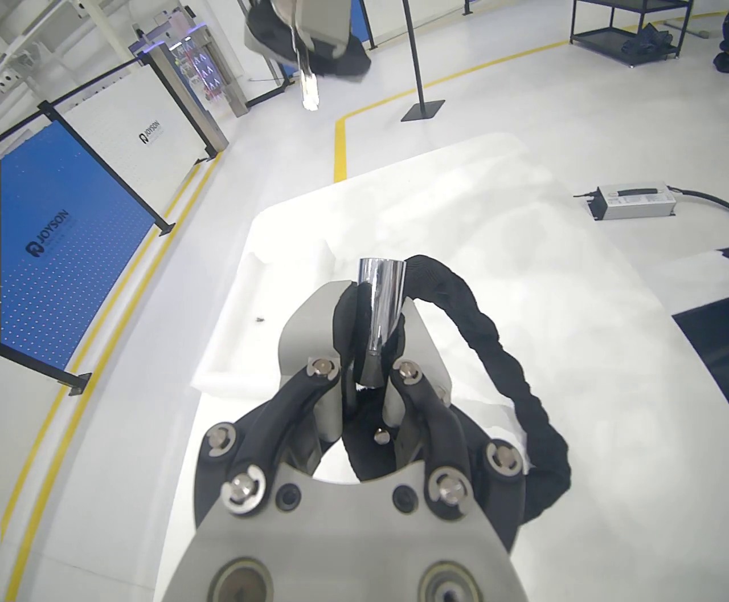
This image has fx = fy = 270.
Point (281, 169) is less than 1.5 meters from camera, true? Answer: nope
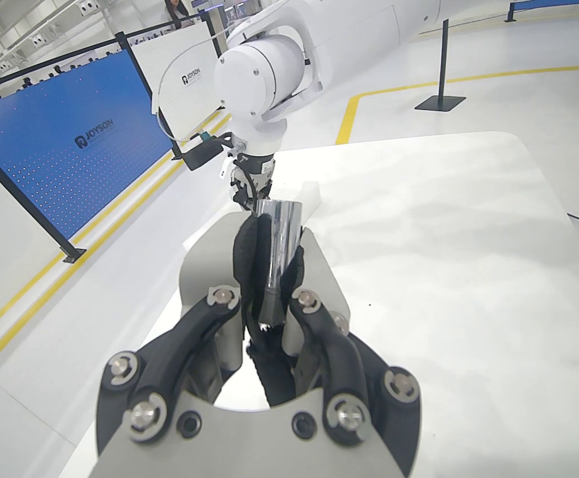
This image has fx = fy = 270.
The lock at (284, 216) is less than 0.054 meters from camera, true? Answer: nope
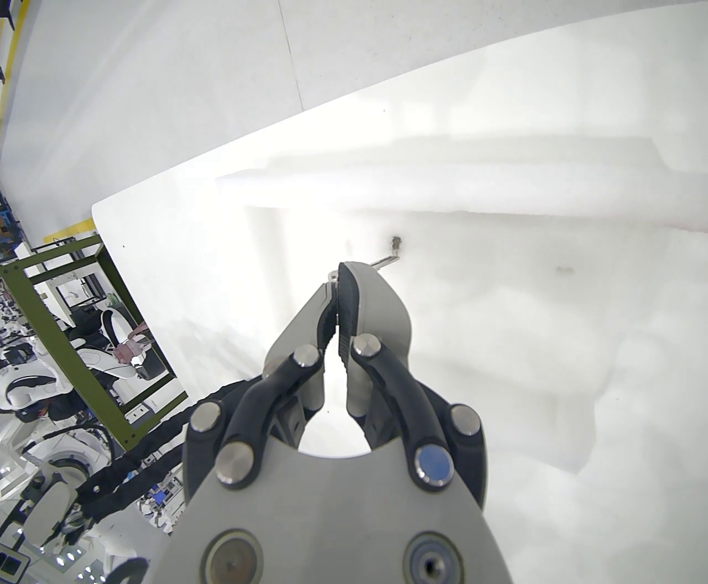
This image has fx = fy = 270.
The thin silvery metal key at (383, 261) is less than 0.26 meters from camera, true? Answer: yep
